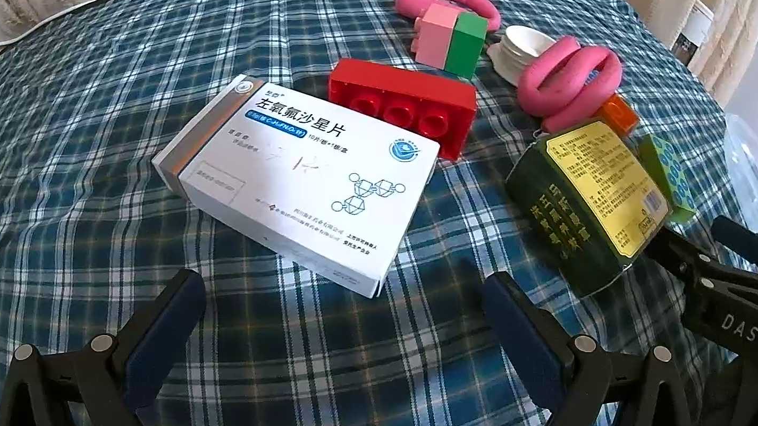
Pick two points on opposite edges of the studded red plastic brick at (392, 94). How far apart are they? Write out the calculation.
Actual size ≈ 6.5 cm
Edge pixels: (333, 70), (471, 127)
Apparent size = √((471 - 333)² + (127 - 70)²) = 149 px
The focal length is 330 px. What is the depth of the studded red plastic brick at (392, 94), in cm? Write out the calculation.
Depth = focal length · actual size / apparent size = 330 · 6.5 / 149 = 14.4 cm
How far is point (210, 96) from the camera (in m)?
0.17
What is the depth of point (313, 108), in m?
0.14
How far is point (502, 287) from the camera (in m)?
0.09
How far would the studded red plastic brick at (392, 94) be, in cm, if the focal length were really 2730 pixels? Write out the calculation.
Depth = focal length · actual size / apparent size = 2730 · 6.5 / 149 = 119.1 cm
